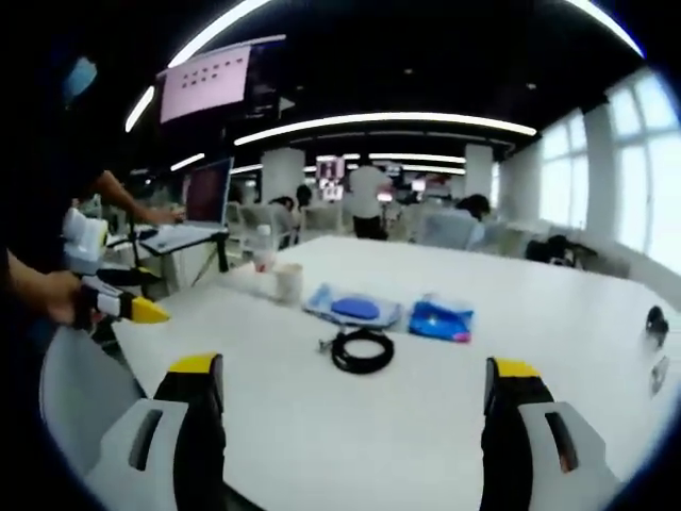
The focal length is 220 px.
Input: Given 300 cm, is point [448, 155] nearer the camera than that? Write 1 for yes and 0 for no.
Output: 0
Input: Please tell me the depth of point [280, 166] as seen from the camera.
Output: Roughly 527.6 cm from the viewpoint.
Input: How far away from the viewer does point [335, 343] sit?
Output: Somewhere near 36.4 cm.
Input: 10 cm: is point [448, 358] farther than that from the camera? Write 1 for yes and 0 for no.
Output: 1
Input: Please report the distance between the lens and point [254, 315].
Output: 45.4 cm or so.
